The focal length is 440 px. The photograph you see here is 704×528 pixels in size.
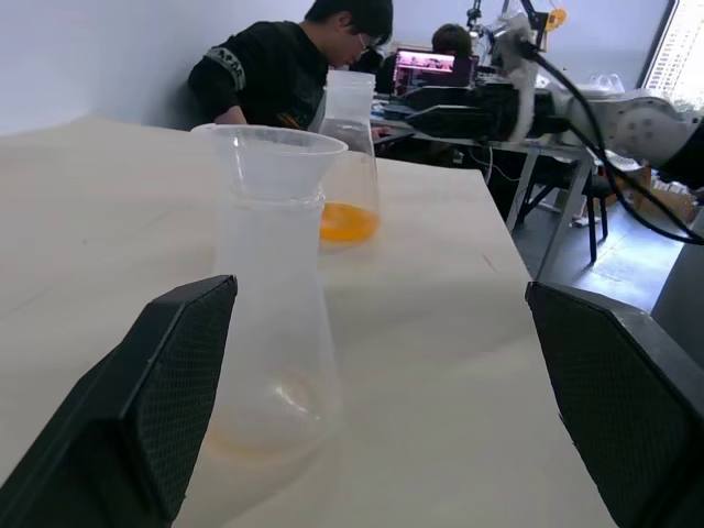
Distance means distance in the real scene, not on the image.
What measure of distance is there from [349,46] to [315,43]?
8.9cm

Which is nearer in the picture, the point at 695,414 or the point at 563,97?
the point at 695,414

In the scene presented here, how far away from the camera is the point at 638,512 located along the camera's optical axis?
0.213ft

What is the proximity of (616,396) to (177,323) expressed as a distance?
72 mm

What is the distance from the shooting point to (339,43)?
108.1 cm

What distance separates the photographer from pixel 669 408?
0.06 metres

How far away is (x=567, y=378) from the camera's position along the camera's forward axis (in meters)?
0.08

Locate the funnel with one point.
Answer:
(267, 161)

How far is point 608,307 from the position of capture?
0.246 ft

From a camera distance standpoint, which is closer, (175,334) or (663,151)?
(175,334)

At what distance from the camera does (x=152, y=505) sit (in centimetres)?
6.4

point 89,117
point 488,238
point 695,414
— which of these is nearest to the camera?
point 695,414

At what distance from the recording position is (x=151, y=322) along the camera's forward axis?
0.07m

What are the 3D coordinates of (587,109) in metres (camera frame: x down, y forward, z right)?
(-0.136, 0.371, 0.204)

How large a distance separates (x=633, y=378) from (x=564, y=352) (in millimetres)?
19

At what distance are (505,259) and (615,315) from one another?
395 millimetres

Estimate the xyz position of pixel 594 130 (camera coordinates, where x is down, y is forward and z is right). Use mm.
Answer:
(-119, 375, 212)

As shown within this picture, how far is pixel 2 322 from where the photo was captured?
27.5 centimetres
